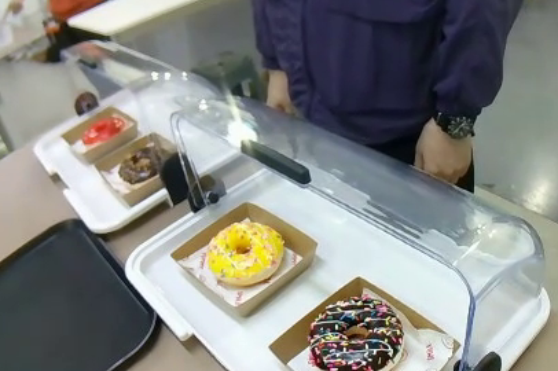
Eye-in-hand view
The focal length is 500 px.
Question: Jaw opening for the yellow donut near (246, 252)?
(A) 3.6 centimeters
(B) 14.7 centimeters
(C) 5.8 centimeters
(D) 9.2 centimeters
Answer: (D)

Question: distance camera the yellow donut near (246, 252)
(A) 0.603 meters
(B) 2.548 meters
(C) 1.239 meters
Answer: (A)

